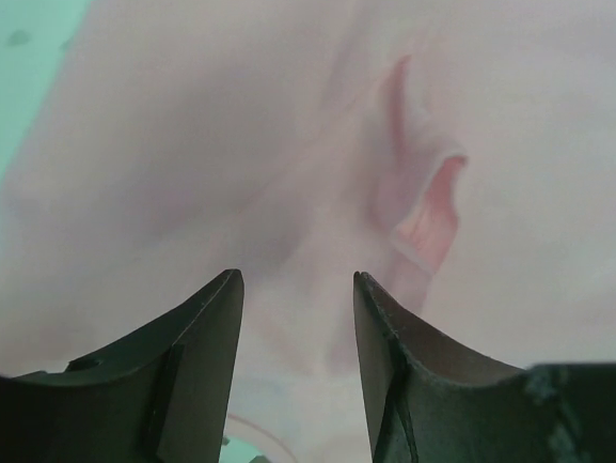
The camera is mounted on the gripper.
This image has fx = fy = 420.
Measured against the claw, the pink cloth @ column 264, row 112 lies left.
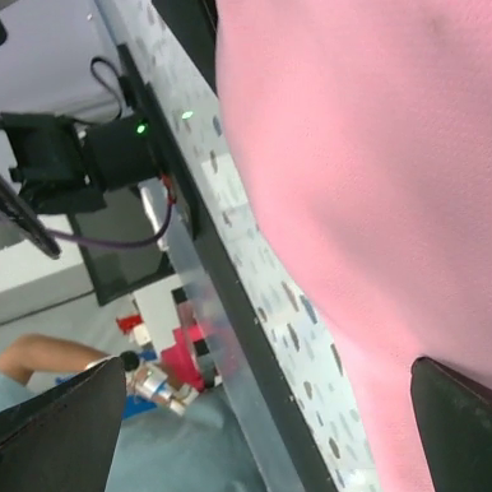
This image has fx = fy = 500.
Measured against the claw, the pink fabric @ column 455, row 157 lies right.
